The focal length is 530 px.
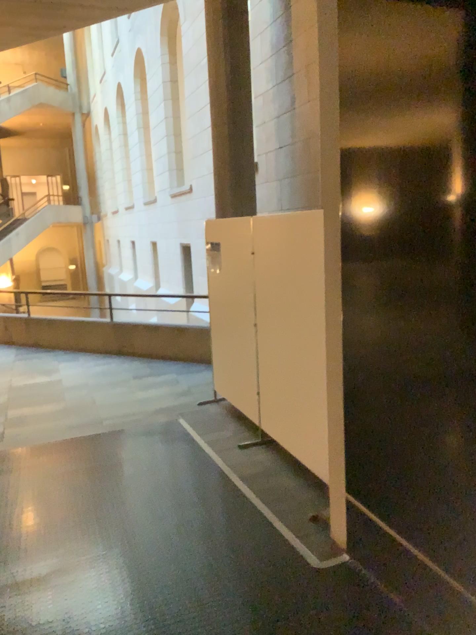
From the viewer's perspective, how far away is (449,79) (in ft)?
5.79

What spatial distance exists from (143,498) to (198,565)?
0.89 meters

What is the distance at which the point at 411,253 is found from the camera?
202cm

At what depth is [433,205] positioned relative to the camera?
6.16 ft

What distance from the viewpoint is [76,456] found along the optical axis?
14.2 feet

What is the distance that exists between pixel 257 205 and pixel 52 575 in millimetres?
2977

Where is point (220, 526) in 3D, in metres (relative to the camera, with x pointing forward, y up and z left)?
(3.04, -1.24, 0.09)

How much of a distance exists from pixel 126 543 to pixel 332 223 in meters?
2.04

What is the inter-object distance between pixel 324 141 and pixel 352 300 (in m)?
0.77

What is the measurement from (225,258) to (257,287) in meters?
0.66

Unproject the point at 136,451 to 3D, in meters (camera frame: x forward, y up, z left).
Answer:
(4.35, -1.16, 0.83)

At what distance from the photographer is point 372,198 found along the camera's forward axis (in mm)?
2230

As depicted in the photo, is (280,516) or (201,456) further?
(201,456)

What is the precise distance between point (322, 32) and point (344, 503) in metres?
2.30

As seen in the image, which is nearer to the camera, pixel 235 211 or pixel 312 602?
pixel 312 602

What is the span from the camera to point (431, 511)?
206 centimetres

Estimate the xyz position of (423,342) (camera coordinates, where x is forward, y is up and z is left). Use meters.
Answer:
(2.00, -0.12, -0.71)

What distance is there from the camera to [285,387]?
4020mm

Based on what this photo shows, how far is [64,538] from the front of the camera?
3008mm

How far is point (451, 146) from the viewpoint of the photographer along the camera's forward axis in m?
1.77

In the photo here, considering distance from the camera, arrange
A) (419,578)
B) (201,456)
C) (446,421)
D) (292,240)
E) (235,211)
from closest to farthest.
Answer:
(446,421) → (419,578) → (292,240) → (201,456) → (235,211)

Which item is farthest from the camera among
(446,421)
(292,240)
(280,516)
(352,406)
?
(292,240)

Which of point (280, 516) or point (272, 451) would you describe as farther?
point (272, 451)
